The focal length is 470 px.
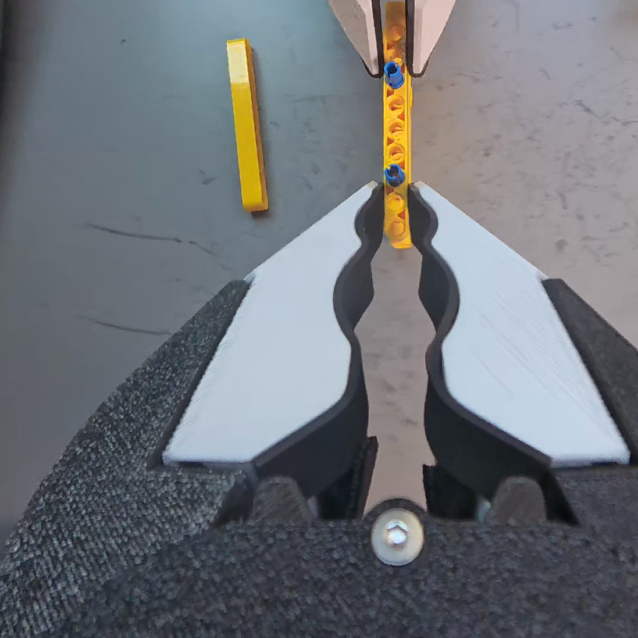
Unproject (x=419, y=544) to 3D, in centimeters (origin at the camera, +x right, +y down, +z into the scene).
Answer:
(1.2, 2.4, 5.6)

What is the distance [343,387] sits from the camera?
0.250ft

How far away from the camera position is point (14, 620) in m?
0.06

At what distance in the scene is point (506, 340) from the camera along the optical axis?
0.259 ft

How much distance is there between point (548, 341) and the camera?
0.08m

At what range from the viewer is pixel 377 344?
0.610 feet

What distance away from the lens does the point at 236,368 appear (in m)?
0.08

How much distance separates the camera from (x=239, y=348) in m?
0.09

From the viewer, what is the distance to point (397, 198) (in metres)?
0.14

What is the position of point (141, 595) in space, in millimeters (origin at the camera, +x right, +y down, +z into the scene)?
(-17, 26, 57)

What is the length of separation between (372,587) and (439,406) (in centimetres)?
2.8

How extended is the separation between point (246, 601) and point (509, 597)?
0.086 feet

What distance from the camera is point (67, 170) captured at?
21.0 centimetres

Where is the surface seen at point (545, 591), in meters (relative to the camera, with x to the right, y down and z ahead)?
(0.023, 0.027, 0.050)
